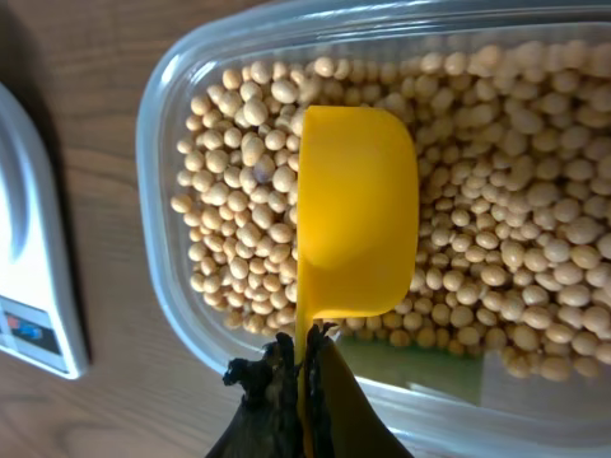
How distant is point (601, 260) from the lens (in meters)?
0.11

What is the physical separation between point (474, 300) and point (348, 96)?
0.07 m

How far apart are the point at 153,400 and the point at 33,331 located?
0.10 meters

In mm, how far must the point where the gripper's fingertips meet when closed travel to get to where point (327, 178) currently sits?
48

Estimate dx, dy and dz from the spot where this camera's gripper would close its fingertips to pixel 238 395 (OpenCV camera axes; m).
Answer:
(-0.036, 0.066, 0.153)

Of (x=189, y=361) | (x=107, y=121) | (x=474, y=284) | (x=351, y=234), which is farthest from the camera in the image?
(x=189, y=361)

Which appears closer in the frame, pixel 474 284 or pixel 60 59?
pixel 474 284

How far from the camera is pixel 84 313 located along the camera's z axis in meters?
0.29

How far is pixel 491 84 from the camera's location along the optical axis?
0.11 metres

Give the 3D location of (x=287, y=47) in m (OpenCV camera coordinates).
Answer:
(-0.005, -0.053, 0.120)

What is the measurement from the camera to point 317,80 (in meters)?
0.13

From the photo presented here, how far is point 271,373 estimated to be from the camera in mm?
81

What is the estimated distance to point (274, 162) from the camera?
0.14 m

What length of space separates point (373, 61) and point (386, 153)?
3.3cm

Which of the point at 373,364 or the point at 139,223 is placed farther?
the point at 139,223

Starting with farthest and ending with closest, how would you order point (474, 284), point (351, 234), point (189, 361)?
1. point (189, 361)
2. point (474, 284)
3. point (351, 234)

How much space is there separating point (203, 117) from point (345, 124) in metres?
0.06

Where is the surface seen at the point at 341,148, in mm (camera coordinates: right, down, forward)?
(9, -20, 103)

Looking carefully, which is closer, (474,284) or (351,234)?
(351,234)

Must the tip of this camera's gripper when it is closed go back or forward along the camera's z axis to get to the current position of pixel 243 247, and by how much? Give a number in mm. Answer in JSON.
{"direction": "forward", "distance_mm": 50}

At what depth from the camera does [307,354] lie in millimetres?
86

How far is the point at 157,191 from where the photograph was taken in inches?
5.49

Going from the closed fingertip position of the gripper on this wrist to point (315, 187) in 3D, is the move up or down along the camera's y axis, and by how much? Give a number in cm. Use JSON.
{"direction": "up", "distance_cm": 4.4}

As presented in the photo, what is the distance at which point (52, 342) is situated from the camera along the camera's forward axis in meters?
0.29

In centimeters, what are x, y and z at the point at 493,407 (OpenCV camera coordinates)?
(5.2, 5.0, 11.7)

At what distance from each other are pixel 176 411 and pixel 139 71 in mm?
217
